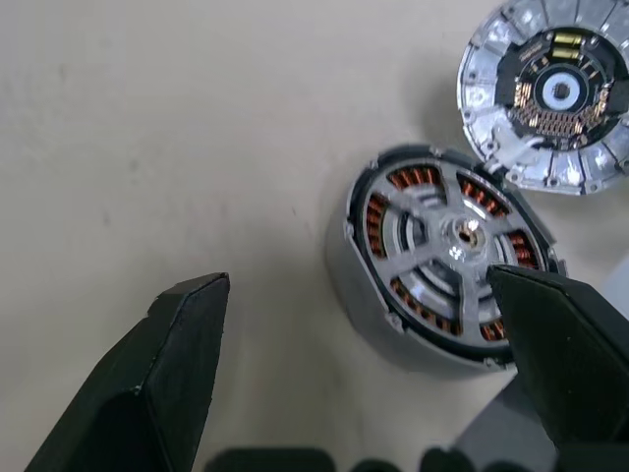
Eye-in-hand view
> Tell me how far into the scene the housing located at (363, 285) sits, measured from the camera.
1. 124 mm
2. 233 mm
1
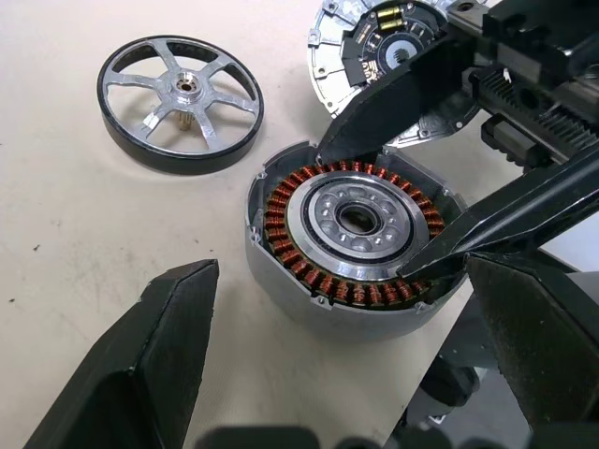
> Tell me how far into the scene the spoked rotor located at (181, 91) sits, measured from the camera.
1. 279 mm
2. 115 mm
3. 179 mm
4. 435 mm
3
